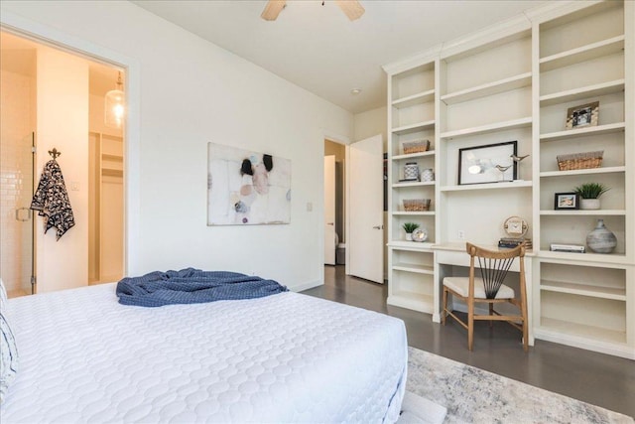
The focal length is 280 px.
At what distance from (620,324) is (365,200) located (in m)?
2.97

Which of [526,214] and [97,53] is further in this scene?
[526,214]

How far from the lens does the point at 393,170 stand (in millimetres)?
3549

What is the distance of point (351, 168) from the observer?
184 inches

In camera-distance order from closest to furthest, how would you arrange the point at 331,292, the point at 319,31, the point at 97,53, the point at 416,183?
the point at 97,53, the point at 319,31, the point at 416,183, the point at 331,292

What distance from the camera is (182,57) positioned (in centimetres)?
266

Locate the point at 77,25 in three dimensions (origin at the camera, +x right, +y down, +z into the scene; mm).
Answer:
(-1779, -1385, 2082)

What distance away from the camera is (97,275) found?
4293 mm

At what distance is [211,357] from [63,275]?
340 centimetres

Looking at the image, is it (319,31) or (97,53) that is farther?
(319,31)

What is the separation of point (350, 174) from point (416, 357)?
3125 millimetres

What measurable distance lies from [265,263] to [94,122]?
3533 mm

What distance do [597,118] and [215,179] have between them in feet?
11.4

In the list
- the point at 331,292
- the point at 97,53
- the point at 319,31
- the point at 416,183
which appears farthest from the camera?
the point at 331,292

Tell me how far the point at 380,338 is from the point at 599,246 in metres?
2.37

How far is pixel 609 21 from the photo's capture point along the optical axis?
238 centimetres

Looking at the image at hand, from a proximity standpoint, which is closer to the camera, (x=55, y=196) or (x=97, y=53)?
(x=97, y=53)

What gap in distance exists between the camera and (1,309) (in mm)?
926

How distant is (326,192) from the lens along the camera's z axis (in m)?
6.10

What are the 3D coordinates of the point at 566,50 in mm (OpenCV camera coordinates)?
(2278, -1482, 2570)

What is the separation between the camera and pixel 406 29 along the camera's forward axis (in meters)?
2.71

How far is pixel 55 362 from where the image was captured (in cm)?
82

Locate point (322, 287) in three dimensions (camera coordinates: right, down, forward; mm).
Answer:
(79, 1092, 4062)
